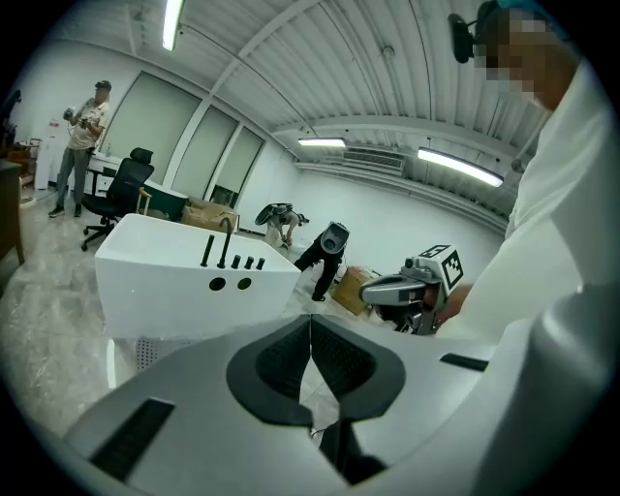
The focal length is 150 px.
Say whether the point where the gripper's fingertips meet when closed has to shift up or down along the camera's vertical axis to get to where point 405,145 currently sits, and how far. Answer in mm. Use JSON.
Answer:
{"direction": "up", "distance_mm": 1739}

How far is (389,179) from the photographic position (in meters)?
2.565

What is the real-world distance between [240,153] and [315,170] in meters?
2.135

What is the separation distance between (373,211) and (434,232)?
4.503 feet

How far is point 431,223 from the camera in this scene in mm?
2432

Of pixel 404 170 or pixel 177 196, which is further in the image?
pixel 404 170

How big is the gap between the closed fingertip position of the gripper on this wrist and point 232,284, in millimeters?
954

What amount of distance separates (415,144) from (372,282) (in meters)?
2.770

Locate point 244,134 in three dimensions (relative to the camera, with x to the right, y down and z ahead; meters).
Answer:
(-1.572, -2.754, 2.873)

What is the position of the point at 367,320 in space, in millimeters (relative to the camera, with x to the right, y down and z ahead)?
(961, 1209, 2160)

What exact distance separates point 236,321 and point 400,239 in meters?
3.110

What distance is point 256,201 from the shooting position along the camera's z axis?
3850mm

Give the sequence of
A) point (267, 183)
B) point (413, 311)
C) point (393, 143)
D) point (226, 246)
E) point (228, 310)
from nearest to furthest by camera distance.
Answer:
point (413, 311) < point (226, 246) < point (228, 310) < point (393, 143) < point (267, 183)

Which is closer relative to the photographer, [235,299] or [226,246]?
[226,246]

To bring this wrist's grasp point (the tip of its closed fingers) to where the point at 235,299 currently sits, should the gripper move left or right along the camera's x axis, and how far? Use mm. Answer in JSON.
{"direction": "left", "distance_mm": 538}

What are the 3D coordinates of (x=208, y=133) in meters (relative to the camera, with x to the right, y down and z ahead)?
(-2.183, -2.479, 2.322)

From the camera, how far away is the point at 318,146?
10.407ft

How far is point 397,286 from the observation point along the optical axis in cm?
20.9

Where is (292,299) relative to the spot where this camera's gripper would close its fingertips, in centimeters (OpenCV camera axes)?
(-23.7, 66.2, 178.1)

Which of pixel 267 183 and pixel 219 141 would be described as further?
pixel 267 183

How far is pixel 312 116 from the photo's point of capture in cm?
217.1

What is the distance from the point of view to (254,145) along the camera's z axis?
319.2cm

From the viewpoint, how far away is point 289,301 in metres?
1.809

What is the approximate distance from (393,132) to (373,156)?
0.650 m

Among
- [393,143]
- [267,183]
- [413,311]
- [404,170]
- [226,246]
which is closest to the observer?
[413,311]

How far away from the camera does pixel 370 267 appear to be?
3023mm

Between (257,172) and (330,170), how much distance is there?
1.917 metres
